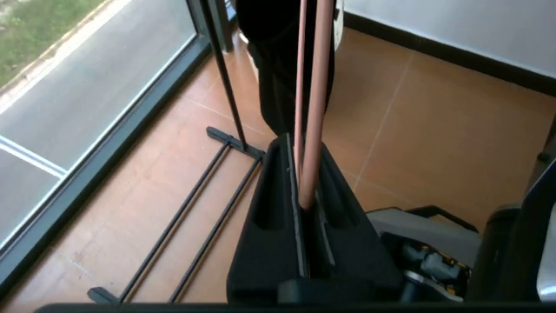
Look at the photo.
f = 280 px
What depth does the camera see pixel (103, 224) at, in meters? 1.114 m
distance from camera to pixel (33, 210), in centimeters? 107.8 cm
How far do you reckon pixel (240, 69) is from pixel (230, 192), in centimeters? 67.1 cm
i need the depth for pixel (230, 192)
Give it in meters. 1.156 m
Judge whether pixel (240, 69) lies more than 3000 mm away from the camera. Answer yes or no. no
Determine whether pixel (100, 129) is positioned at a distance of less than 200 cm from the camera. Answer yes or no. yes
